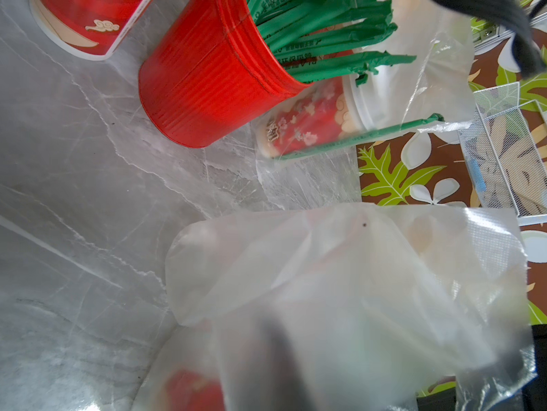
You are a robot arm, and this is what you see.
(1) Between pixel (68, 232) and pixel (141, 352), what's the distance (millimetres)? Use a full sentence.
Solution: Going straight from pixel (68, 232) to pixel (141, 352) covers 114 mm.
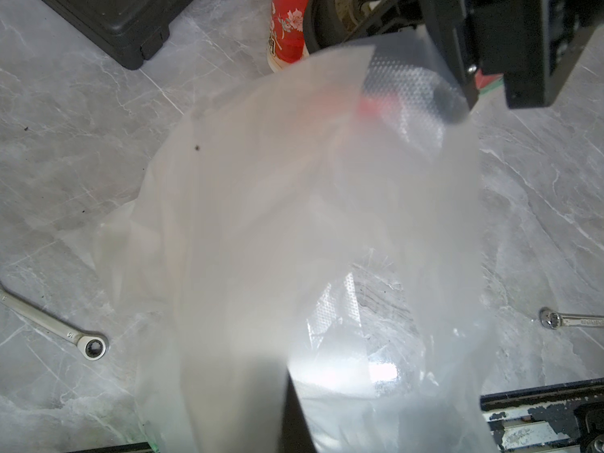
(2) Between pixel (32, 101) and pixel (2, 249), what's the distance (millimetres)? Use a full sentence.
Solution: Going straight from pixel (32, 101) to pixel (2, 249) covers 156 mm.
